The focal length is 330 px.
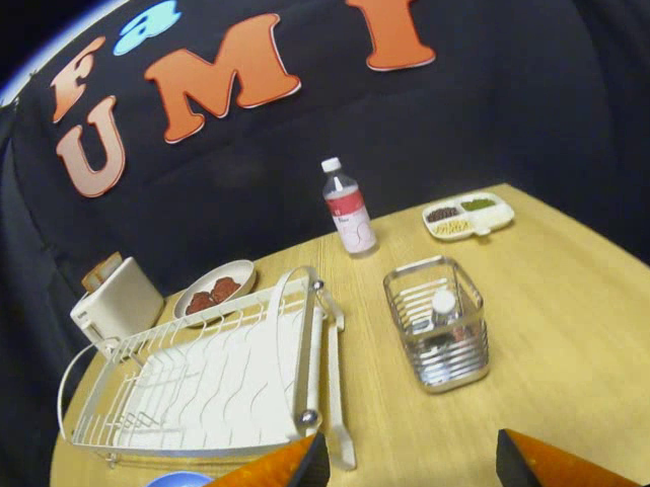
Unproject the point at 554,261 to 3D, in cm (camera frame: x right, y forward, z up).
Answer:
(30.3, 36.9, -1.6)

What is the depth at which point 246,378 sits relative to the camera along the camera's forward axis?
381 millimetres

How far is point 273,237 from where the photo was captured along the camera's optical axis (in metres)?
0.842

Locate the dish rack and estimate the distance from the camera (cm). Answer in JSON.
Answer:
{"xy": [206, 384], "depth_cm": 40.0}

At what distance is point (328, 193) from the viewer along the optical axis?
53.8 cm

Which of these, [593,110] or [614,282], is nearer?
[614,282]

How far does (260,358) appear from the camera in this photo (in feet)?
1.329

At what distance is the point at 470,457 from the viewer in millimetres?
183

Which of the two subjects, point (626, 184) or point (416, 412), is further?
point (626, 184)

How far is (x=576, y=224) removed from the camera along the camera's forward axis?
16.84 inches

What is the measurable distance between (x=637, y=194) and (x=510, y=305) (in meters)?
0.679

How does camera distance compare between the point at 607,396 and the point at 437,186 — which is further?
the point at 437,186

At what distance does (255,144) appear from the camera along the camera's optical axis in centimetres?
73.9

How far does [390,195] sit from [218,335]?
1.702 feet

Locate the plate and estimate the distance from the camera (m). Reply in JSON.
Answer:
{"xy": [175, 484], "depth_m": 0.238}

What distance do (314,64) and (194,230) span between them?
547 millimetres

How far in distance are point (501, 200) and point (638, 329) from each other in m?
0.393

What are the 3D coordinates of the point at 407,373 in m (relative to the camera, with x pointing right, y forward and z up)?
(0.078, 0.297, -0.147)

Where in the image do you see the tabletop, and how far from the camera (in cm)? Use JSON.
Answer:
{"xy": [561, 353], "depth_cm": 23.4}

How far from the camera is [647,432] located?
0.116 m

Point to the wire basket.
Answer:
(439,323)
